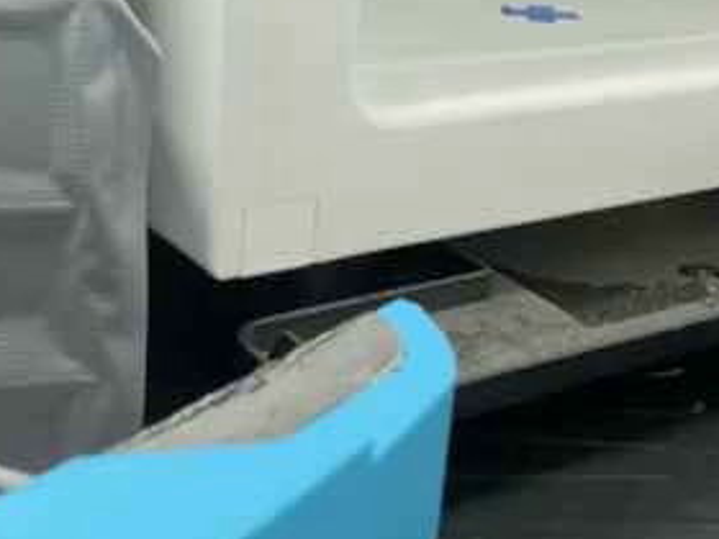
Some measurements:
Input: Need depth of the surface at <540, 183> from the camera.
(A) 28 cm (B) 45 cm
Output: (A) 28 cm
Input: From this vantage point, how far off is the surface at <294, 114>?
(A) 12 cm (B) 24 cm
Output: (B) 24 cm
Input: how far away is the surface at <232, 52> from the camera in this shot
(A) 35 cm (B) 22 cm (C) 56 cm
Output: (B) 22 cm
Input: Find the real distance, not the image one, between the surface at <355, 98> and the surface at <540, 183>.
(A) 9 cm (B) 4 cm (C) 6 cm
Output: (C) 6 cm
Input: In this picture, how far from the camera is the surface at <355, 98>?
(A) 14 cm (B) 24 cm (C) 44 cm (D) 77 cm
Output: (B) 24 cm
